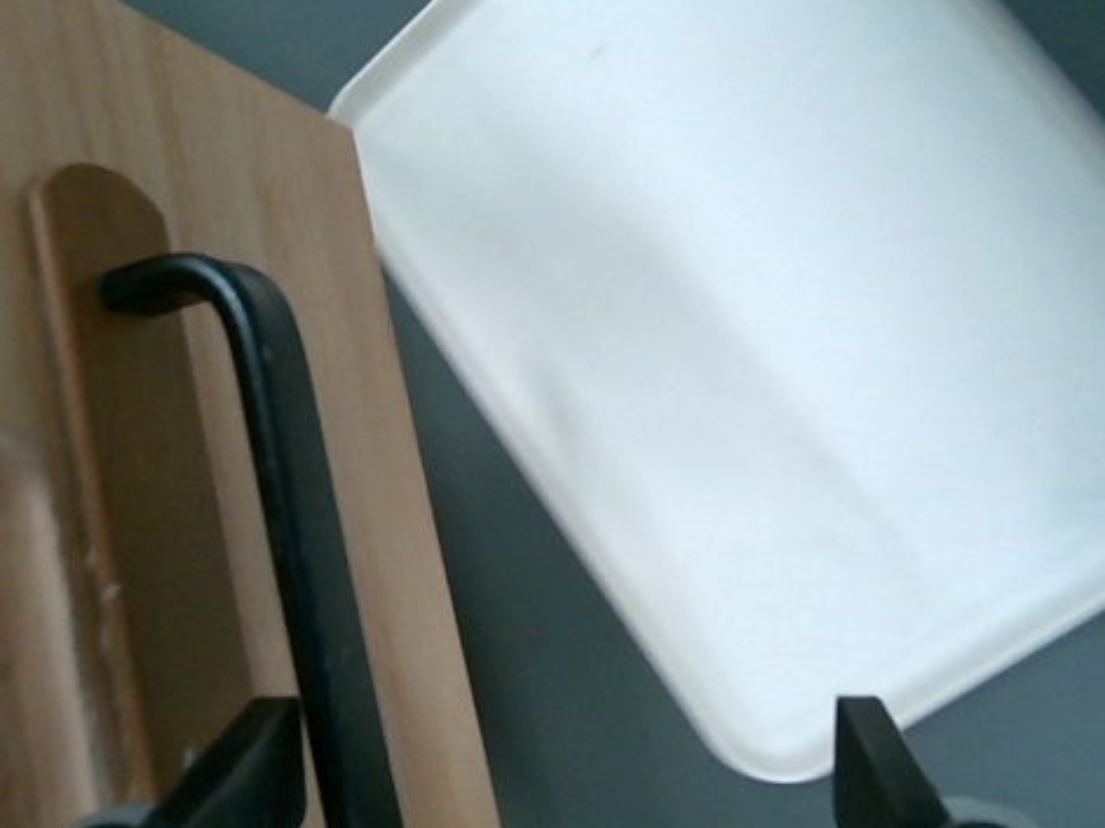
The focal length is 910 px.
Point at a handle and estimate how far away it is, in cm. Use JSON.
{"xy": [299, 545], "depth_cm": 15.0}
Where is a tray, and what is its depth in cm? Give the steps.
Location: (841, 308)
Edge pixels: (514, 457), (1069, 85)
Size in the image = √((1069 − 514)² + (457 − 85)²) = 668 px
True size ≈ 28.3 cm
Distance from the camera = focal length × true size / size in the image = 910 × 28.3 / 668 = 38.6 cm
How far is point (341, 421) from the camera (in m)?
0.226
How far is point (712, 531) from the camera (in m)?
0.401
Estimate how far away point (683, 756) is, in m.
0.408
